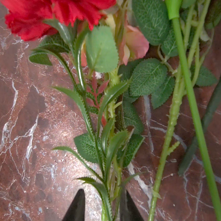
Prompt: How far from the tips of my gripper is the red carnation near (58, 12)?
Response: 108 mm.

